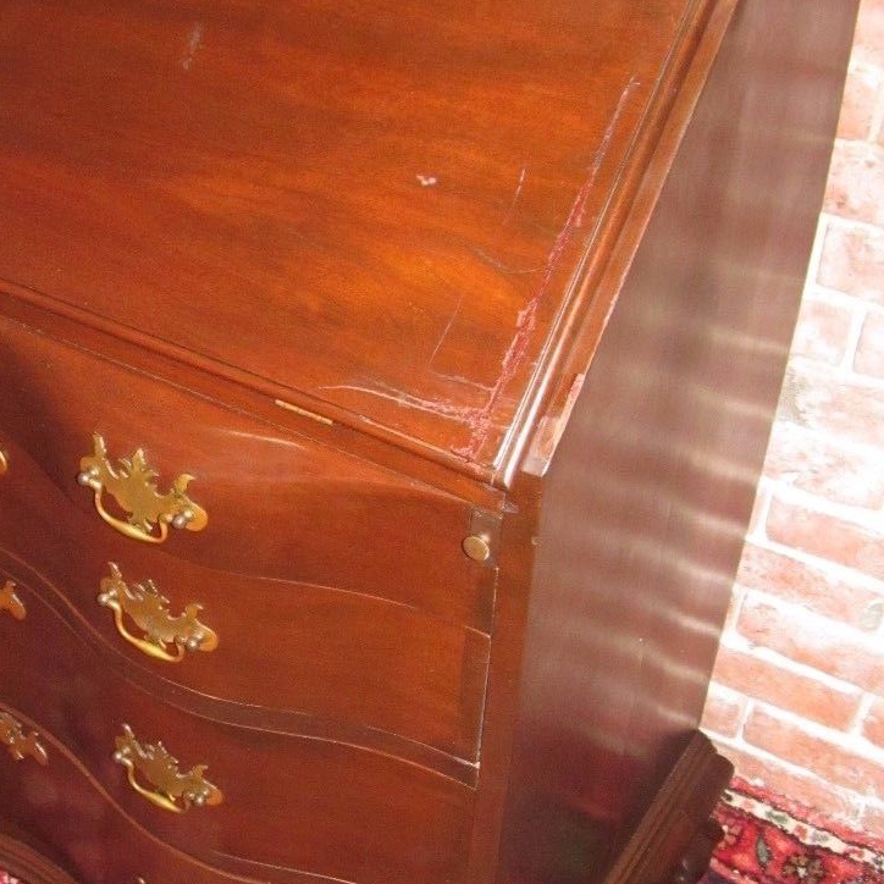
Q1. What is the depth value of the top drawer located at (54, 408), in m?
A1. ~1.53 metres.

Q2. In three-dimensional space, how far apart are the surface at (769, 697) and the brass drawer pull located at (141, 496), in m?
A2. ~0.93 metres.

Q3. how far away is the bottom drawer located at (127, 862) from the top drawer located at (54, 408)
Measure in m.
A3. ~0.51 metres.

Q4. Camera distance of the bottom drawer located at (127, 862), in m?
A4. ~1.83 metres.

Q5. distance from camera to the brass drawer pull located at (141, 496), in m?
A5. ~1.49 metres.

